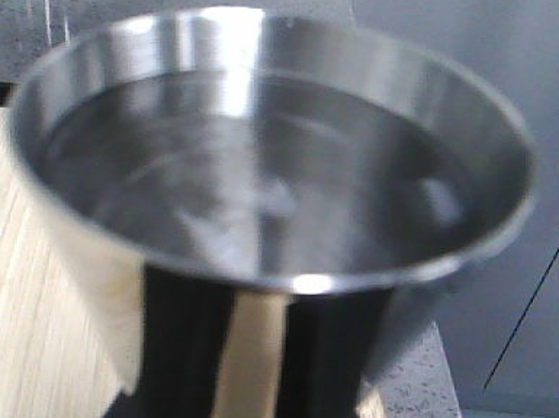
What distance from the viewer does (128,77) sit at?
0.281ft

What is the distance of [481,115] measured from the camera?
8.4 cm

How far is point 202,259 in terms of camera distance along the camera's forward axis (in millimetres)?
89

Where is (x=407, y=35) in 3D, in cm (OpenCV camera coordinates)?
(13.7, -18.7, 78.4)

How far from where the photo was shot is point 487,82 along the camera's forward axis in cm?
82.4

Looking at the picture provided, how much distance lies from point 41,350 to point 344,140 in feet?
0.457

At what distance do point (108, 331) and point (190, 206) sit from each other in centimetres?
2.5

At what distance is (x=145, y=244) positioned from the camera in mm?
86

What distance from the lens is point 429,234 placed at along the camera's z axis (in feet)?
0.286

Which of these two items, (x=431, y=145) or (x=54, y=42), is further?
(x=54, y=42)

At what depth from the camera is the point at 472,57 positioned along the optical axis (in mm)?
802

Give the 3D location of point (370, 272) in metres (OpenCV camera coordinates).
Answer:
(0.011, 0.008, 0.089)

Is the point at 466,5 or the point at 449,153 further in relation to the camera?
the point at 466,5

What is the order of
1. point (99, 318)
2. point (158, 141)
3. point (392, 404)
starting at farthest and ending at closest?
point (392, 404) → point (158, 141) → point (99, 318)

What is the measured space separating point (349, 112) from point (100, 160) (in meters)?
0.033

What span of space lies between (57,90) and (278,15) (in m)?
0.030

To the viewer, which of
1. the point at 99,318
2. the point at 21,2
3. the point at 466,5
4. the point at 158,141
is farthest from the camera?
the point at 466,5

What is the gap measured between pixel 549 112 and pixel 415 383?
691 mm

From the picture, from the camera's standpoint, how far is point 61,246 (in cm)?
6.2

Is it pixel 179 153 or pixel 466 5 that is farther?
pixel 466 5

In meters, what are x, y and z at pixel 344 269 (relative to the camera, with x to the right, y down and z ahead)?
(0.008, 0.008, 0.090)

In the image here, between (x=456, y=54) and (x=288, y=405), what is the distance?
2.570 ft

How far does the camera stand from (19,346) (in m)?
0.200
